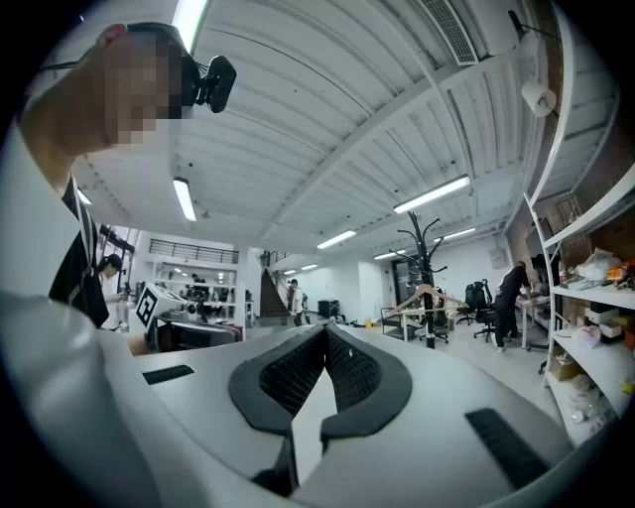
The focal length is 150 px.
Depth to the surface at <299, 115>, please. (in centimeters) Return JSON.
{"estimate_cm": 117.8}

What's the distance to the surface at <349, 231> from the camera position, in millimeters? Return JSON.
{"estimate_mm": 3008}

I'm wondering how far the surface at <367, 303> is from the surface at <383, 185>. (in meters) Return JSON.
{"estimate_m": 3.964}

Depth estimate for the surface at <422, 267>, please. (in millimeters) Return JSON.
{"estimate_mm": 815}

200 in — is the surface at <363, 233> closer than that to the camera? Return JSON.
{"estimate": true}

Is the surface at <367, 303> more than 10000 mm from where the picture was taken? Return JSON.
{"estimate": false}

